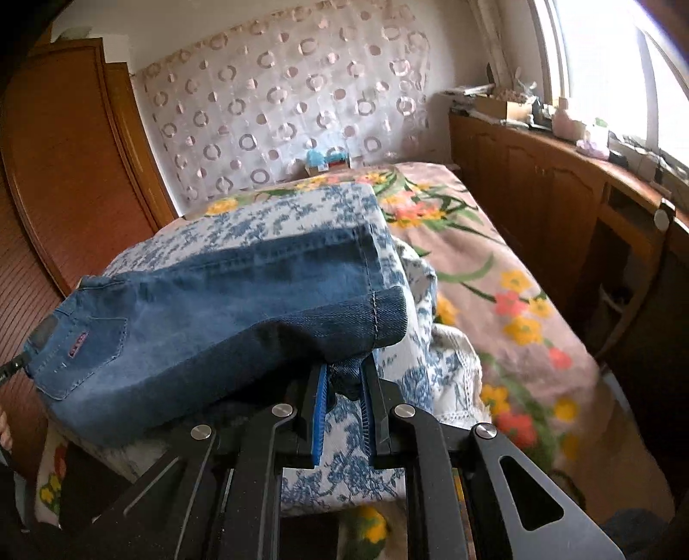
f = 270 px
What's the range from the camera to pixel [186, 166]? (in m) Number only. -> 1.93
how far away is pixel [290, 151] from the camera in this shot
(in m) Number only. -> 1.93
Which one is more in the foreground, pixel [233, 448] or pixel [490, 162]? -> pixel [233, 448]
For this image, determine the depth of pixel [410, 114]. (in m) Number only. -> 1.65
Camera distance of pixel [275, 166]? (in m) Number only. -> 1.99
